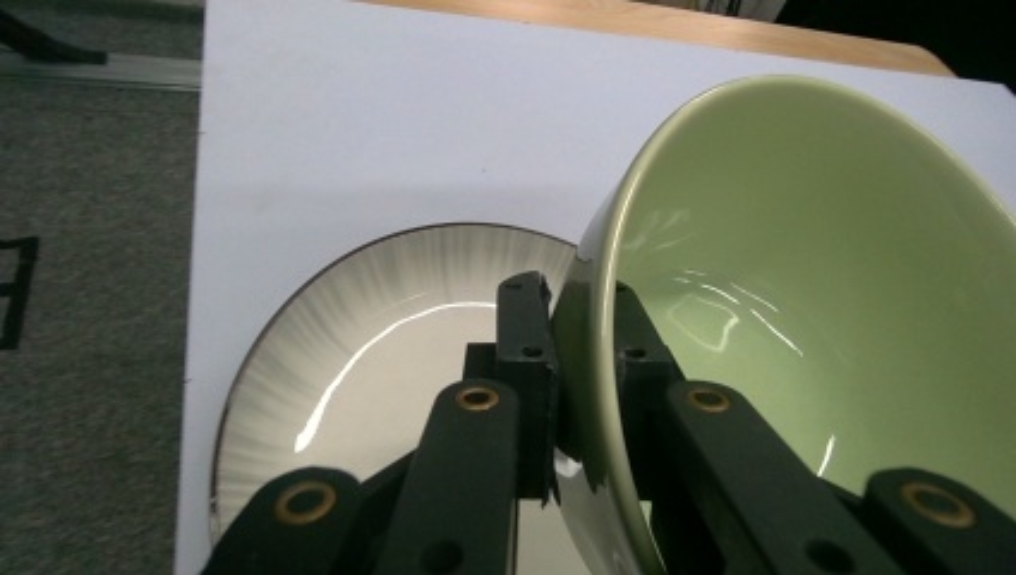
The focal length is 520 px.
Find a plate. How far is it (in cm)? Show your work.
Location: (353, 358)
Edges: (212, 529), (484, 226)
Size in the image = √((484 − 212)² + (529 − 226)²) = 407 px
Actual size ≈ 13.9 cm
Depth = focal length × actual size ÷ size in the image = 520 × 13.9 ÷ 407 = 17.8 cm
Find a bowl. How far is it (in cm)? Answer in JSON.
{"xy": [806, 238], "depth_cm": 13.2}
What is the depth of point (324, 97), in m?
0.27
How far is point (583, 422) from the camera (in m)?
0.07
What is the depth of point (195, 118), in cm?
103.7
